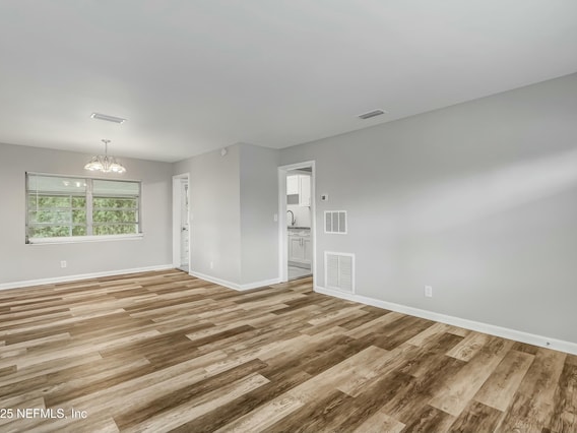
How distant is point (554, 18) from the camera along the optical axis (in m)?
1.97

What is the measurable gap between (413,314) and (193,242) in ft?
15.3

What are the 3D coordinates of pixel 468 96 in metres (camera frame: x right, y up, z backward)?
(1.97, 1.31, -3.22)

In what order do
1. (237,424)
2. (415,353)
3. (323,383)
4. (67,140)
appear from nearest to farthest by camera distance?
1. (237,424)
2. (323,383)
3. (415,353)
4. (67,140)

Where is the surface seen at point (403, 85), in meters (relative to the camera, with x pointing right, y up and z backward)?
(1.16, 1.30, -2.99)

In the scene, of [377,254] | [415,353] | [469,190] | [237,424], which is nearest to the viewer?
[237,424]

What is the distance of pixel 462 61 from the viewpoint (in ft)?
8.25

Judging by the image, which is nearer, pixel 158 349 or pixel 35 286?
pixel 158 349

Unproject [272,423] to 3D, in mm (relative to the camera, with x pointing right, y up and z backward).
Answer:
(-96, -1303, -1921)

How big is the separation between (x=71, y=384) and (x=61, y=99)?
2840 mm

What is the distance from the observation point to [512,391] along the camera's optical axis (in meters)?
2.18

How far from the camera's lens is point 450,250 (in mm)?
3503

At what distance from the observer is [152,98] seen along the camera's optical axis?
3.33 metres

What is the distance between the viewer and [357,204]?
14.9 ft

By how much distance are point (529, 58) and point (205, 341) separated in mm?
3978

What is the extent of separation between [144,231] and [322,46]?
6172 mm

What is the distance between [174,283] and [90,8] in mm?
4886

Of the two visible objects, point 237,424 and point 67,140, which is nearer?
point 237,424

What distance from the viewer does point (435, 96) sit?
323 centimetres

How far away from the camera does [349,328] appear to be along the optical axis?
3483mm

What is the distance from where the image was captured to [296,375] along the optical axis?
249 cm

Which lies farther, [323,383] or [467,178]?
[467,178]

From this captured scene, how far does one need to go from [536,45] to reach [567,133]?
100cm
